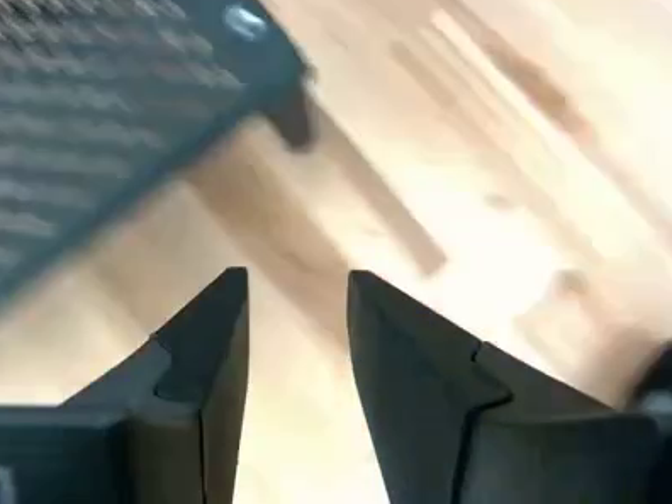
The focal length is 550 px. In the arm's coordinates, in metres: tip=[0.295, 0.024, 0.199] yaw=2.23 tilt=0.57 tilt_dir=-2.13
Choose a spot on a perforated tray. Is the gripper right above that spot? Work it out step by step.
Perforated tray: at (9, 106)
Going straight down, the gripper lands at: (355, 303)
Error right in the picture ≈ -0.112 m
Error up in the picture ≈ 0.068 m
Picture right, in the arm's axes = (cos(yaw), sin(yaw)) = (cos(2.23), sin(2.23)) = (-0.612, 0.790)
Picture up, in the arm's axes = (-sin(yaw), cos(yaw)) = (-0.790, -0.612)
Move = error right × picture right + error up × picture up = -0.112 × (-0.612, 0.790) + 0.068 × (-0.790, -0.612) = (0.015, -0.130) m
Target = tip + move = (0.295, 0.024) + (0.015, -0.130) = (0.310, -0.106) m
Length of the move = √(0.015² + (-0.130)²) = 0.131 m
Lined up (within 0.02 m)? 0.131 ≥ 0.02, so no
